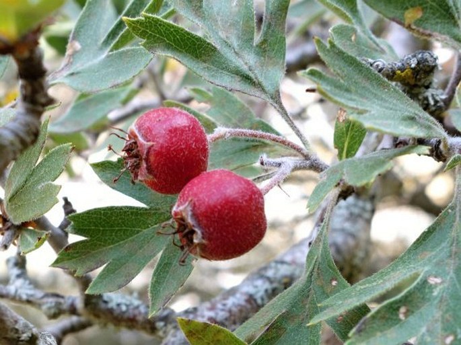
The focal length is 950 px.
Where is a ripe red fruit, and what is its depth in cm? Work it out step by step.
Position in the image: (219, 216)
Opposite edges: (178, 233), (263, 197)
Span in pixels = sqrt((263 - 178)^2 + (233 - 197)^2) = 92 px
True span ≈ 1.5 cm
Distance from the camera = focal length * true span / span in pixels = 950 * 1.5 / 92 = 15.5 cm
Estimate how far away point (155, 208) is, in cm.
18.0
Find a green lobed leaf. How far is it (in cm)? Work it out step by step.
Position in the image: (371, 95)
Opposite edges: (315, 43), (443, 137)
Span in pixels = sqrt((443 - 315)^2 + (137 - 43)^2) = 159 px
True span ≈ 2.6 cm
Distance from the camera = focal length * true span / span in pixels = 950 * 2.6 / 159 = 15.5 cm
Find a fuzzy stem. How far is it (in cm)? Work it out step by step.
Position in the image: (255, 135)
Opposite edges: (215, 131), (309, 152)
Span in pixels = sqrt((309 - 215)^2 + (152 - 131)^2) = 96 px
True span ≈ 1.8 cm
Distance from the camera = focal length * true span / span in pixels = 950 * 1.8 / 96 = 17.8 cm
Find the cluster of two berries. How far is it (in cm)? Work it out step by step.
Position in the image: (200, 191)
Opposite edges: (140, 117), (247, 250)
Span in pixels = sqrt((247 - 140)^2 + (250 - 117)^2) = 171 px
True span ≈ 2.8 cm
Distance from the camera = focal length * true span / span in pixels = 950 * 2.8 / 171 = 15.6 cm
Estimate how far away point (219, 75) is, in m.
0.18
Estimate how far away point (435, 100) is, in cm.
20.7
